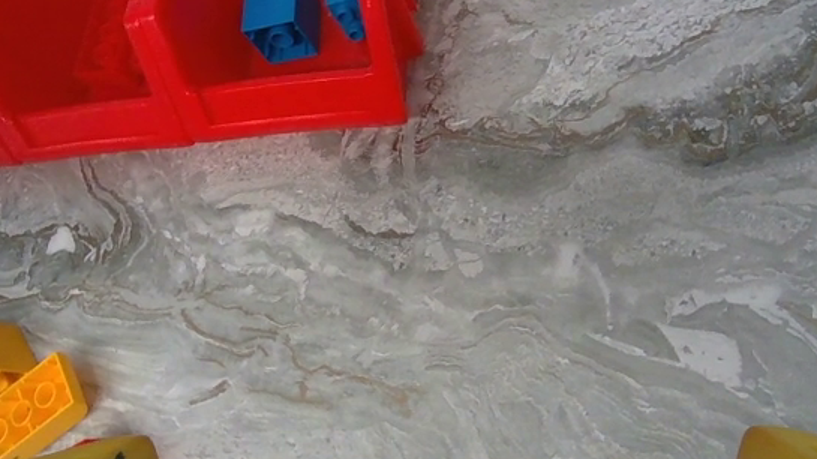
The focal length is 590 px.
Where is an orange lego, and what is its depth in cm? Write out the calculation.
Position in the image: (42, 404)
Endpoints: (3, 391), (44, 445)
Apparent size = √((44 - 3)² + (445 - 391)²) = 68 px
Actual size ≈ 3.6 cm
Distance from the camera = focal length × actual size / apparent size = 590 × 3.6 / 68 = 31.2 cm
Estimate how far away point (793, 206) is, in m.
0.251
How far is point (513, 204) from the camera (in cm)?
28.5
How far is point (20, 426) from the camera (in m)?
0.302
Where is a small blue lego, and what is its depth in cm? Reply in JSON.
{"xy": [282, 6], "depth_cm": 31.5}
